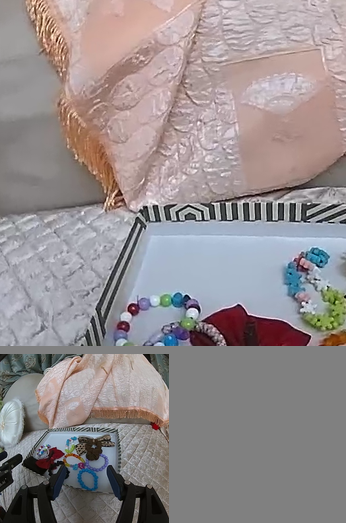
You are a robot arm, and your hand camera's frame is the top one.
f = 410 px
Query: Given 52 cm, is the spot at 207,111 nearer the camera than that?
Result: Yes.
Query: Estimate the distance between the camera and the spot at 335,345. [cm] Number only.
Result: 24.5
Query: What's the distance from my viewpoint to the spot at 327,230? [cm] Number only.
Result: 34.1
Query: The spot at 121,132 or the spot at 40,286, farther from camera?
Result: spot at 121,132
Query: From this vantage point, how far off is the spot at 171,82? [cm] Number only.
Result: 38.6
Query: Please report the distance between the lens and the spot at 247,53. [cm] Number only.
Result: 38.8
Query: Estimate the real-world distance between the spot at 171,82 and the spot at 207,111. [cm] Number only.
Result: 5.1
